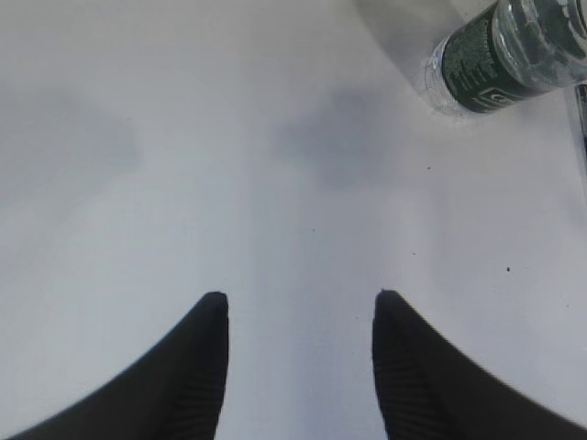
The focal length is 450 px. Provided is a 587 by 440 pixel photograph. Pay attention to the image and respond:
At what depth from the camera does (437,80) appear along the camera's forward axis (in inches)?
11.88

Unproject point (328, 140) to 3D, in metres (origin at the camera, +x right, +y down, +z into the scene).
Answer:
(0.024, -0.044, 0.310)

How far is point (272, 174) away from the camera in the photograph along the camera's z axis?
0.995 ft

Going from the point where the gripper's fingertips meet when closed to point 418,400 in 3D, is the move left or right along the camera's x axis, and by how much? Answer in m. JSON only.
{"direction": "right", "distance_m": 0.020}

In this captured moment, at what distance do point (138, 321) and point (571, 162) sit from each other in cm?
32.8

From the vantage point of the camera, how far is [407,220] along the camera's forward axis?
1.044 ft

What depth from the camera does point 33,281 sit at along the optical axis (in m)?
0.277

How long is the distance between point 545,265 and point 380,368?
0.912 feet

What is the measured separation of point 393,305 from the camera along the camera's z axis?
108mm

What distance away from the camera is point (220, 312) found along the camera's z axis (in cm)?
10.5

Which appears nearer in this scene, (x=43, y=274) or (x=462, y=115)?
(x=43, y=274)

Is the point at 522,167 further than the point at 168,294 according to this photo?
Yes

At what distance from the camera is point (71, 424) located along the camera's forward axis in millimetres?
64

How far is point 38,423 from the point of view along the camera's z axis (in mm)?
275

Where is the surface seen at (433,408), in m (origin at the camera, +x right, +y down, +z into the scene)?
(0.023, 0.033, 0.074)

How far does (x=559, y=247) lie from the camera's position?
1.109 feet

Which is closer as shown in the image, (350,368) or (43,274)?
(43,274)

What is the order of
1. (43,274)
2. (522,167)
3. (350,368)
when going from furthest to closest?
(522,167) → (350,368) → (43,274)

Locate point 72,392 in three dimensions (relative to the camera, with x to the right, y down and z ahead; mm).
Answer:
(-135, 115, 279)

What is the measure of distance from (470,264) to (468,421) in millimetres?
280

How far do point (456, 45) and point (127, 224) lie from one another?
23.3cm

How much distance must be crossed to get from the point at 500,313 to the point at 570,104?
0.165 m

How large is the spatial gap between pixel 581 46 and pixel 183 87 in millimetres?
221

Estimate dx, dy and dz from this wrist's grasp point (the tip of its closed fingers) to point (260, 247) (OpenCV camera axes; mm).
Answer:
(-24, -4, 180)

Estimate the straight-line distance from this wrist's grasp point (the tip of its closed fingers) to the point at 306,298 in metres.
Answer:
0.187

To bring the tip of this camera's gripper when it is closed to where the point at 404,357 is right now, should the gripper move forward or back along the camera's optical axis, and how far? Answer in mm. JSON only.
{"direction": "back", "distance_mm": 29}

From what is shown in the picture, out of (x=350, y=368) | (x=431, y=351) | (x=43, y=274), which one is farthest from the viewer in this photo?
(x=350, y=368)
